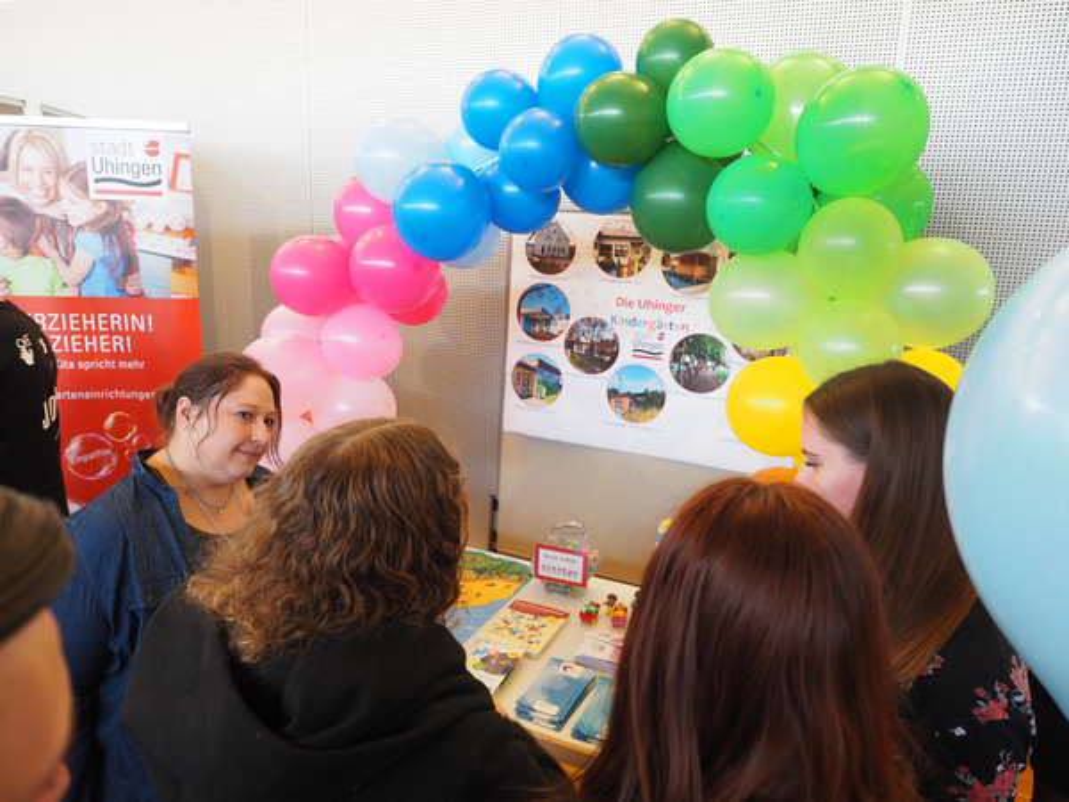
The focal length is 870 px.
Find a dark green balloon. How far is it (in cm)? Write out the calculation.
Location: (674, 200)
Endpoints: (670, 252), (677, 143)
Size in the image = √((677 − 670)² + (252 − 143)²) = 109 px
True size ≈ 23.1 cm
Distance = focal length × true size ÷ size in the image = 870 × 23.1 ÷ 109 = 184.4 cm
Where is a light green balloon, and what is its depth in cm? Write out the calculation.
Location: (939, 293)
Endpoints: (902, 337), (973, 250)
Size in the image = √((973 − 902)² + (337 − 250)²) = 112 px
True size ≈ 22.9 cm
Distance = focal length × true size ÷ size in the image = 870 × 22.9 ÷ 112 = 177.9 cm
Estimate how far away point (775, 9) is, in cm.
241.5
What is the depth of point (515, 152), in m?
1.88
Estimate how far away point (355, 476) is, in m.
1.22
